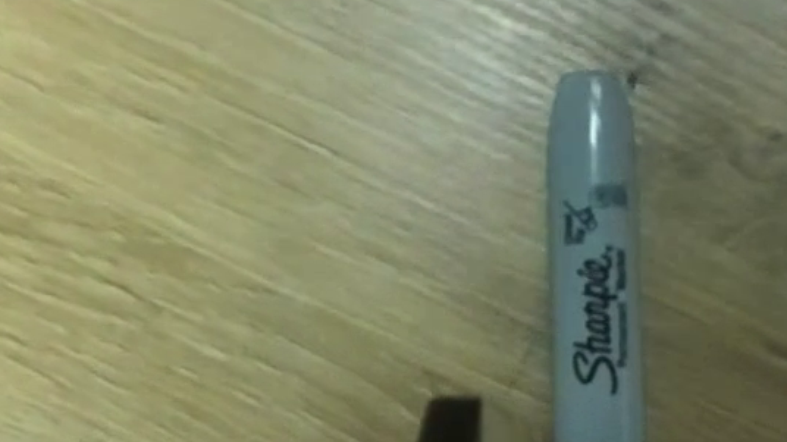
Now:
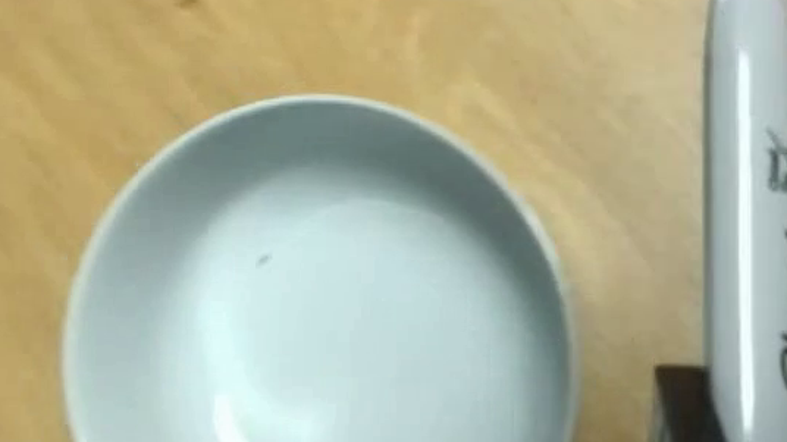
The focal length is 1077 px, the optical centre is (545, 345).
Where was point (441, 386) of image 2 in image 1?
out of view
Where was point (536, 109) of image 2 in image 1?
out of view
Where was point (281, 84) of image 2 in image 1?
out of view
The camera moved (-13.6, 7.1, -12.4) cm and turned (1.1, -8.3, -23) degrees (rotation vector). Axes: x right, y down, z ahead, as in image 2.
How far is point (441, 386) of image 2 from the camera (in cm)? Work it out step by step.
Match in image 1: out of view, so can't triangulate
Depth by eye ≈ 40.9 cm
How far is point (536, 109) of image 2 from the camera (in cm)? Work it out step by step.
Match in image 1: out of view, so can't triangulate
Depth by eye ≈ 40.6 cm
